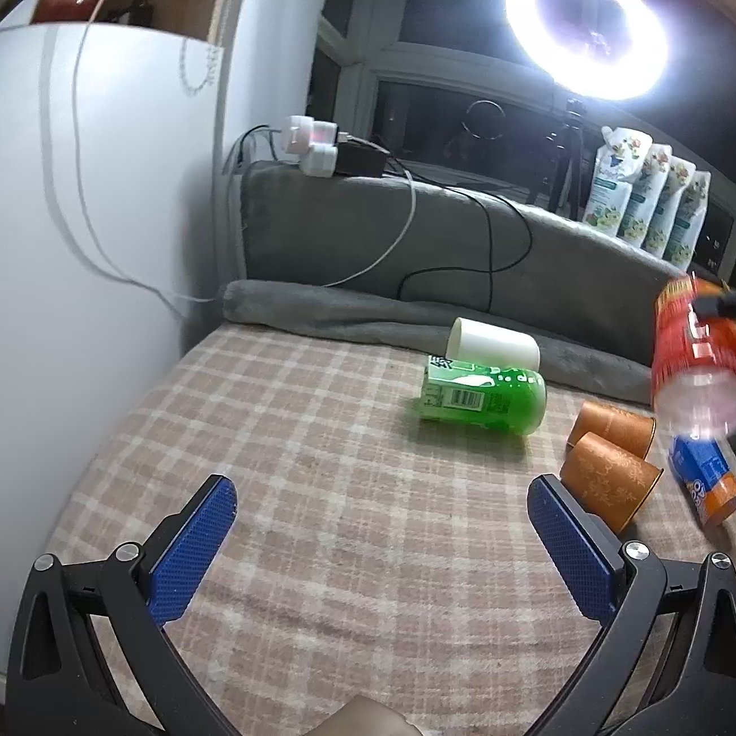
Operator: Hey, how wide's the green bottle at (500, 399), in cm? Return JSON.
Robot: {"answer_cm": 5.5}
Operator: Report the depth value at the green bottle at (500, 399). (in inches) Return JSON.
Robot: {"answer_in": 12.0}
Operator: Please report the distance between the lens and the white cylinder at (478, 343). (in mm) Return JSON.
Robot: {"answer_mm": 352}
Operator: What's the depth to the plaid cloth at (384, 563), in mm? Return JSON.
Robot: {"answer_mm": 216}
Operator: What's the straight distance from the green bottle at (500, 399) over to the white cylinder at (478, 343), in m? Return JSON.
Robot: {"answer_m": 0.073}
